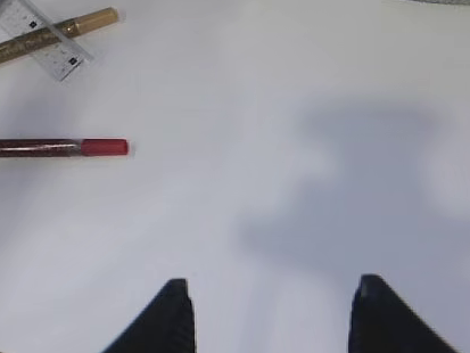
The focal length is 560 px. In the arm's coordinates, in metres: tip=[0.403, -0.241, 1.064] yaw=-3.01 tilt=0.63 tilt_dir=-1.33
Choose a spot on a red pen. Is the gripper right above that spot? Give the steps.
Red pen: pixel (38, 146)
Going straight down, the gripper lands at: (293, 289)
Offset right in the image ≈ -0.196 m
Offset up in the image ≈ 0.112 m
Image right, in the arm's axes = (cos(yaw), sin(yaw)) = (cos(-3.01), sin(-3.01)) = (-0.991, -0.131)
Image up, in the arm's axes = (-sin(yaw), cos(yaw)) = (0.131, -0.991)
Move = offset right × image right + offset up × image up = -0.196 × (-0.991, -0.131) + 0.112 × (0.131, -0.991) = (0.209, -0.085) m
Goal = tip + move = (0.403, -0.241) + (0.209, -0.085) = (0.612, -0.326) m
Length of the move = √(0.209² + (-0.085)²) = 0.226 m
Lined up (within 0.02 m)? 0.226 ≥ 0.02, so no
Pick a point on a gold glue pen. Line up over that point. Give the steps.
Gold glue pen: pixel (30, 42)
Going straight down, the gripper lands at: (293, 289)
Offset right in the image ≈ -0.212 m
Offset up in the image ≈ 0.202 m
Image right, in the arm's axes = (cos(yaw), sin(yaw)) = (cos(-3.01), sin(-3.01)) = (-0.991, -0.131)
Image up, in the arm's axes = (-sin(yaw), cos(yaw)) = (0.131, -0.991)
Move = offset right × image right + offset up × image up = -0.212 × (-0.991, -0.131) + 0.202 × (0.131, -0.991) = (0.237, -0.172) m
Goal = tip + move = (0.403, -0.241) + (0.237, -0.172) = (0.640, -0.413) m
Length of the move = √(0.237² + (-0.172)²) = 0.293 m
Lined up before the move (within 0.02 m)? 0.293 ≥ 0.02, so no
